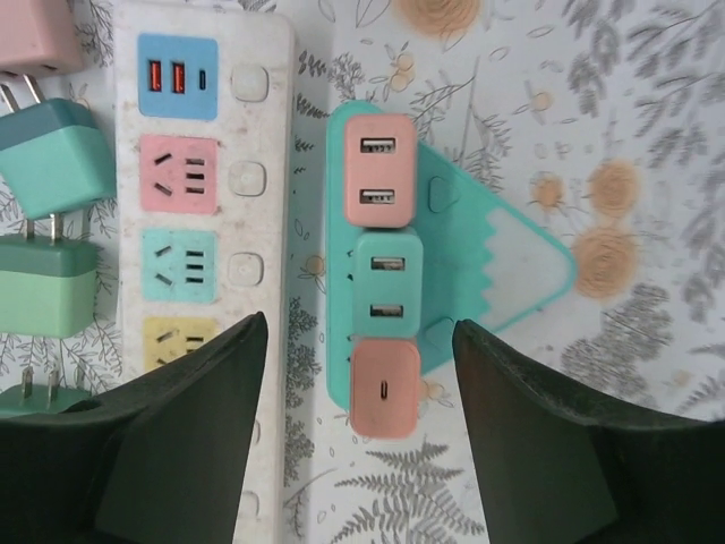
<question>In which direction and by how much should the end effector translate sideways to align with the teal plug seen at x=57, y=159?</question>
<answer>13.7 centimetres to the left.</answer>
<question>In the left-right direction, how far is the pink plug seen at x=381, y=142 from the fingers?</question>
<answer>0.7 centimetres to the right.</answer>
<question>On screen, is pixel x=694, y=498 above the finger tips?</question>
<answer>No.</answer>
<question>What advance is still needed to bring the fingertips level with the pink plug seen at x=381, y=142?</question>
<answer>5.4 centimetres.</answer>
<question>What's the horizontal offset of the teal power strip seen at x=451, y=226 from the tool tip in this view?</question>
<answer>4.1 centimetres to the right.</answer>
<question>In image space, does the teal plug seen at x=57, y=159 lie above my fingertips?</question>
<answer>Yes.</answer>
